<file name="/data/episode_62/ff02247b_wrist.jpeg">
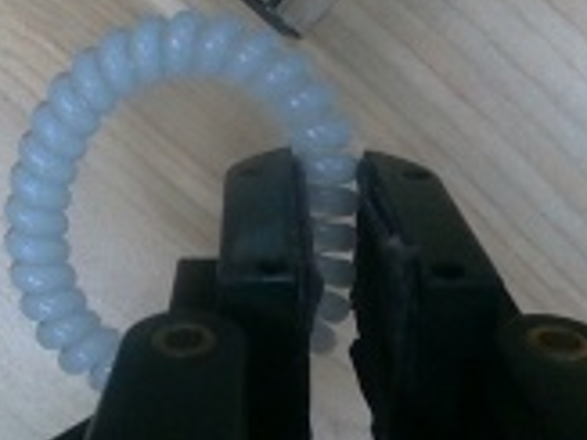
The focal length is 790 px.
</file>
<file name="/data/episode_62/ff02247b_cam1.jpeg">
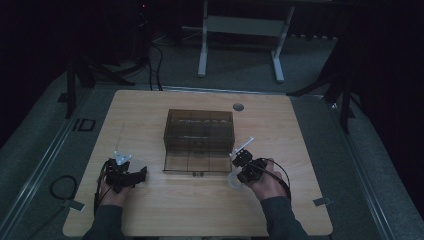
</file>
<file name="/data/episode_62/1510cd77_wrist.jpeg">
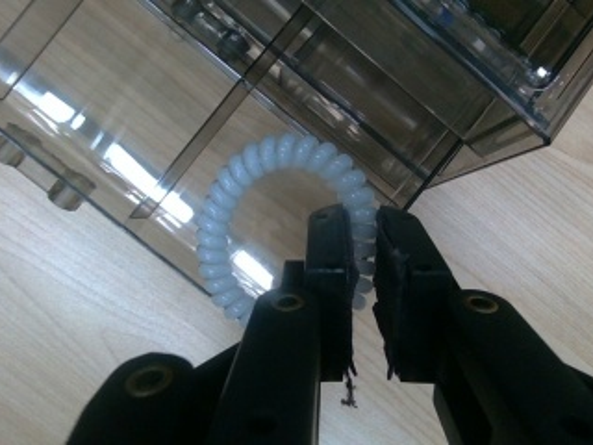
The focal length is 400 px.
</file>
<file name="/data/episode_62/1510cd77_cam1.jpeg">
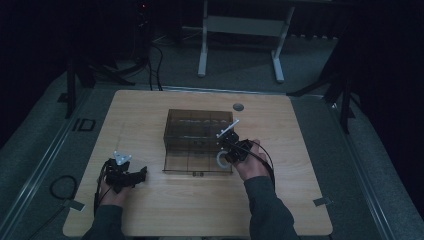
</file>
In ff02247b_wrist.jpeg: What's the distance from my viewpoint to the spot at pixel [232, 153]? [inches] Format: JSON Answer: {"value_in": 6.8}
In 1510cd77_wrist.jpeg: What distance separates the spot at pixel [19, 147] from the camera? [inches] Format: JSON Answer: {"value_in": 5.3}
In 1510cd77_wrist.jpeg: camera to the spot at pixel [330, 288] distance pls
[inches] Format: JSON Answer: {"value_in": 3.0}
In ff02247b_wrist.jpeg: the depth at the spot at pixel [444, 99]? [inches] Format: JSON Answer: {"value_in": 7.0}
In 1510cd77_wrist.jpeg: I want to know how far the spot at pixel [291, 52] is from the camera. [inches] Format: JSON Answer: {"value_in": 7.7}
